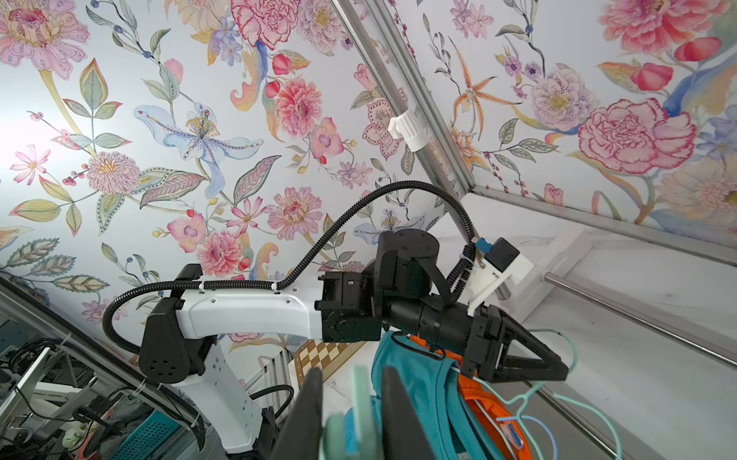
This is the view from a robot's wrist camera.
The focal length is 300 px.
Prompt: Find the depth of the mint clothespin @ <361, 407>.
Response: 8.0 centimetres

Prompt: How far from the spot at pixel <673, 399> is the mint clothespin @ <361, 407>?
Response: 49.5 centimetres

Prompt: I want to know how far the spot at pixel <261, 24> is from the spot at pixel <143, 245>.
Response: 56.9 centimetres

Prompt: Looking at this photo, is the spot at pixel <673, 399> or the spot at pixel <261, 24> farther from where the picture was taken?
Response: the spot at pixel <261, 24>

